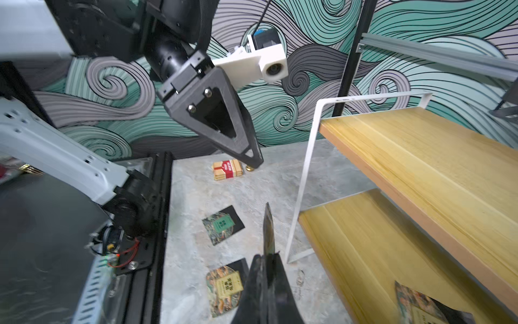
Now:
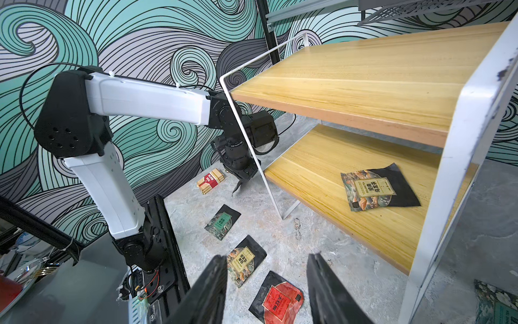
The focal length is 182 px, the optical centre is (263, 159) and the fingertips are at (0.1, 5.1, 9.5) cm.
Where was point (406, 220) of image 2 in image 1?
out of view
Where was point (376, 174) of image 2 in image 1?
[441, 312]
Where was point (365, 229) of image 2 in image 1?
out of view
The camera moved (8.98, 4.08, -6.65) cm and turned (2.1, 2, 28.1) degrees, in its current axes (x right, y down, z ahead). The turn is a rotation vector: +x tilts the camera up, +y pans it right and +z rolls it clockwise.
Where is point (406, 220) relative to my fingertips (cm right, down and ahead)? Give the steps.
Match in image 1: out of view, so can't triangulate
Estimated depth ≈ 23.0 cm
Right of the camera ≈ 18.1 cm
Down from the camera ≈ 7.2 cm
From the fingertips = (right, down, depth) - fingertips = (18.1, 7.2, 23.0) - (0.1, 5.1, 9.5) = (18.0, 2.1, 13.5) cm
Would the fingertips close on that exact spot? no
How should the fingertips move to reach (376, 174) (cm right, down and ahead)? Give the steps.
Match in image 1: (441, 312)
Lens distortion: small
With the camera's turn undone = (441, 312) rotated by (-2.1, -2, -28.1) degrees = (484, 217)
Parallax in x = 484 - 376 = 108 px
Pixels from centre = 484 - 263 = 221 px
Depth = (focal length · move right - pixels from centre · move ahead) / parallax = (182 · 8.98 - 221 · (-6.65)) / 108 = (1634.36 - (-1469.65)) / 108 = 3104.01 / 108 = 28.7 cm
Right of the camera ≈ 17.8 cm
Down from the camera ≈ 2.1 cm
From the fingertips = (right, down, depth) - fingertips = (17.8, 2.1, 28.7) - (0.1, 5.1, 9.5) = (17.7, -3.0, 19.2) cm
Would the fingertips close on that exact spot? no
